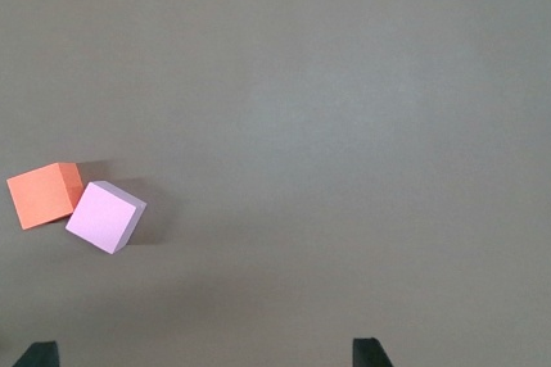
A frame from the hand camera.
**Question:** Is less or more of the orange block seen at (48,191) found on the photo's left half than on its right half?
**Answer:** more

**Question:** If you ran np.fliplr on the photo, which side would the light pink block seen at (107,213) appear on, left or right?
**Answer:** right

